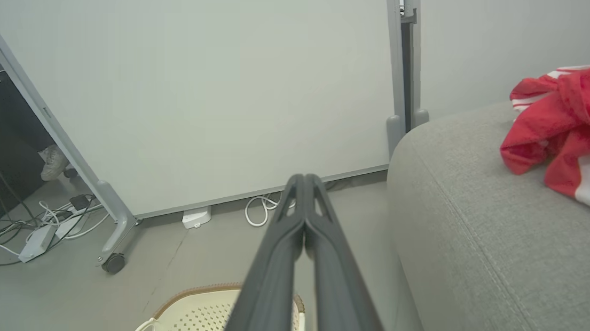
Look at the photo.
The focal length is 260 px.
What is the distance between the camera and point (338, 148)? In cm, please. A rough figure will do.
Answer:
81 centimeters
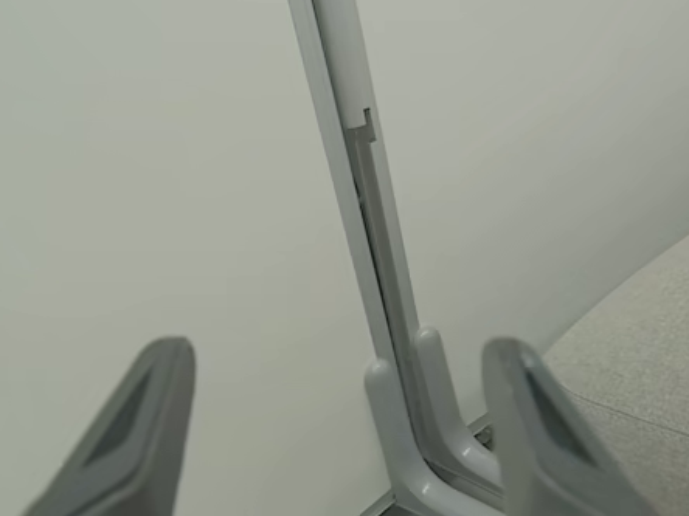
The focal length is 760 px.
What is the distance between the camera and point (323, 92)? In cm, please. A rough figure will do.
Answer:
74 centimeters
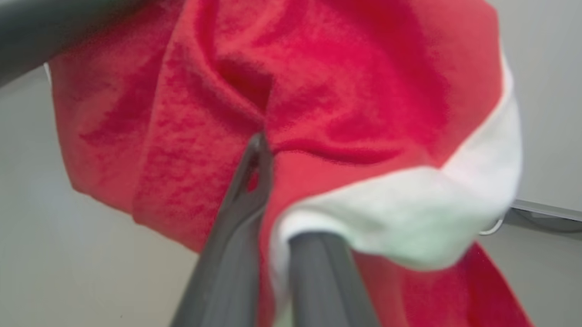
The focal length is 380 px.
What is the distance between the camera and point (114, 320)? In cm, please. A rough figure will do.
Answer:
72 centimeters
